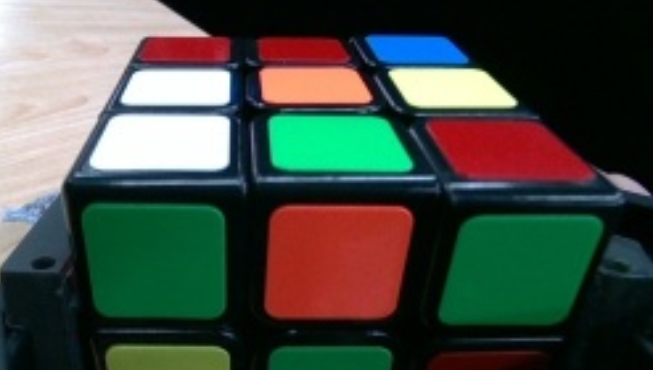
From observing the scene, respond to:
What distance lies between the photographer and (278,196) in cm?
6.6

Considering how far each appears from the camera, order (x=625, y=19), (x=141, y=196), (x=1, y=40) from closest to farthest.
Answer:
(x=141, y=196) < (x=1, y=40) < (x=625, y=19)

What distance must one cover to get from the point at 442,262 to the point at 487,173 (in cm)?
1.2

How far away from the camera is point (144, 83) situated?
8.7 centimetres

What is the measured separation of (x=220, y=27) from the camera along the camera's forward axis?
1.355 metres

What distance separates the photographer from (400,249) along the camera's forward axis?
0.232ft

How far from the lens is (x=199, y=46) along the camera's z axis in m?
0.104

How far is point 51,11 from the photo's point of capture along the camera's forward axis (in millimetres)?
459

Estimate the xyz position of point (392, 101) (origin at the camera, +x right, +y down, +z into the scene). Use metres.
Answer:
(0.009, -0.012, 0.085)

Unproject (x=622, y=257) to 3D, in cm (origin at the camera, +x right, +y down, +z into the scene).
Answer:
(3.8, 1.0, 8.2)

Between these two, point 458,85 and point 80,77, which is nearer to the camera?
point 458,85

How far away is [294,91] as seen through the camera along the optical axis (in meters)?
0.087

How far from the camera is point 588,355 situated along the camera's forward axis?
7.8 centimetres

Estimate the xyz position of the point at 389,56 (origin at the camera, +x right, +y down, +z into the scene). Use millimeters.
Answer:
(10, -22, 101)

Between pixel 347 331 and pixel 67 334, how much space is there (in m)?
0.036

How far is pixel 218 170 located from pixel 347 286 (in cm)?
2.2

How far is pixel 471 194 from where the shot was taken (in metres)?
0.069

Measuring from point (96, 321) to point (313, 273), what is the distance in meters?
0.029

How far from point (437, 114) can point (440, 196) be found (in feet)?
0.059

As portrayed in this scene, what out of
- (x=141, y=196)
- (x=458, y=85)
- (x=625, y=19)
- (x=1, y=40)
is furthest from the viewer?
(x=625, y=19)

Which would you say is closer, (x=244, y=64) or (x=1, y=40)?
(x=244, y=64)

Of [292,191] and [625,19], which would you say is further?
[625,19]

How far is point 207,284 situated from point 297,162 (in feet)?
0.061
